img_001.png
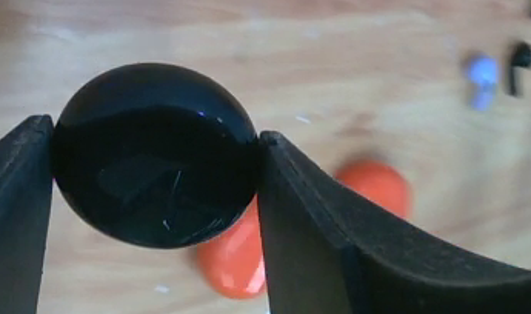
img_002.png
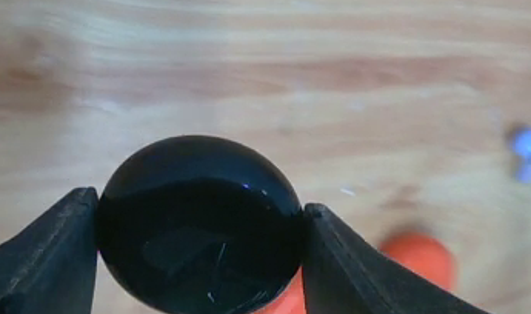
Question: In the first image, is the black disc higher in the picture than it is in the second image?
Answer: yes

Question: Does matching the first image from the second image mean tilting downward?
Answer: yes

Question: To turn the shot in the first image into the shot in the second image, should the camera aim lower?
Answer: no

